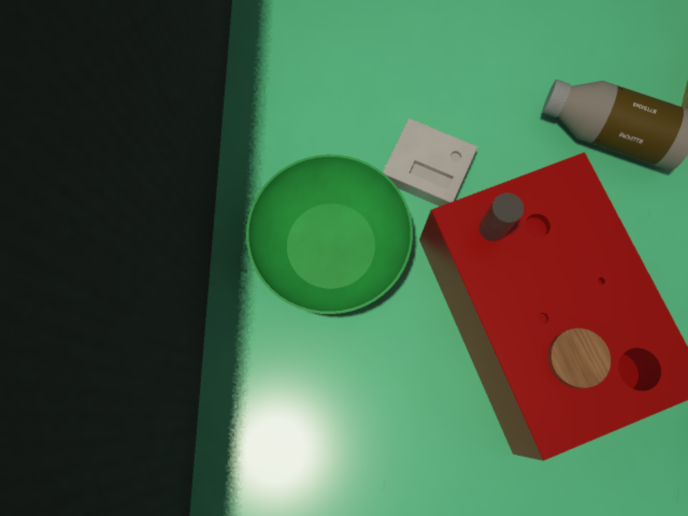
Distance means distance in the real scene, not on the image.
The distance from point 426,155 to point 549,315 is 7.0 inches.
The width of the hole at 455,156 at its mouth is 0.4 inches.
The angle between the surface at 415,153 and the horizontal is 0°.
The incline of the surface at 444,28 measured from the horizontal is 0°.
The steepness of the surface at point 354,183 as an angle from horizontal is 53°.
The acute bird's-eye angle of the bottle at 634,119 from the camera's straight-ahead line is 67°.
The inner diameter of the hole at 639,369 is 1.2 inches.
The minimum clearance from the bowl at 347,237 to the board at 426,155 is 0.7 inches.
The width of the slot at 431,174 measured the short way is 0.5 inches.
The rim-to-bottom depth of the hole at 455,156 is 0.2 inches.
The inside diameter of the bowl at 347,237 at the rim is 5.1 inches.
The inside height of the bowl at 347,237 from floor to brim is 1.6 inches.
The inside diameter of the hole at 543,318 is 0.3 inches.
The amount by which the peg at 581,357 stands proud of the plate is 0.4 inches.
